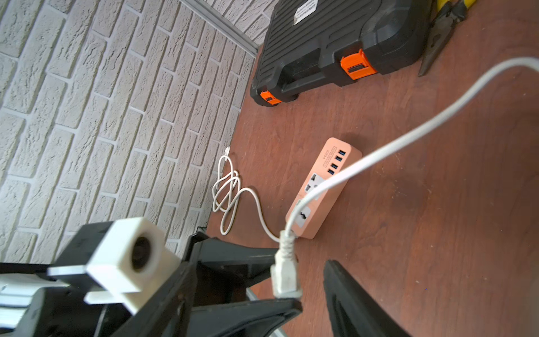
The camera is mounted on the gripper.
How much lateral travel brings the tool tip in line with the power strip at (339, 155)? Tell me briefly.

My estimate is 117 mm to the right.

Along the gripper's axis, how far is the power strip at (339, 155) ahead of the jaws? Tell me briefly.

The power strip at (339, 155): 206 mm.

